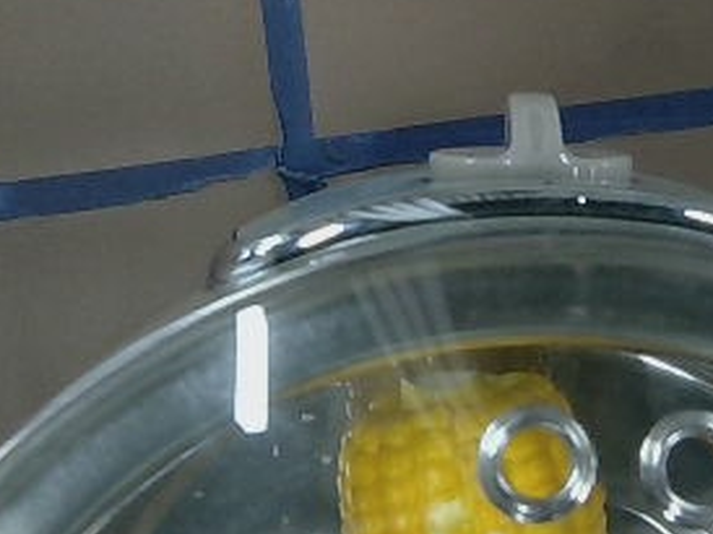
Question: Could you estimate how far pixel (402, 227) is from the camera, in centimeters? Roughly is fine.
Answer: Around 19 cm.

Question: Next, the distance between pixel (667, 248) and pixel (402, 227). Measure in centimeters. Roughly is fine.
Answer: About 4 cm apart.

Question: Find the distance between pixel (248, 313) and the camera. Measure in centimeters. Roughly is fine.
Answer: The depth is 19 cm.

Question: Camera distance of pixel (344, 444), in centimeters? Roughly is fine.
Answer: I'd estimate 24 cm.

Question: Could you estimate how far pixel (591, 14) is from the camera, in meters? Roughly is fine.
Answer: Maybe 0.31 m.

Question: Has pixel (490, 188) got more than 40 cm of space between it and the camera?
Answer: No

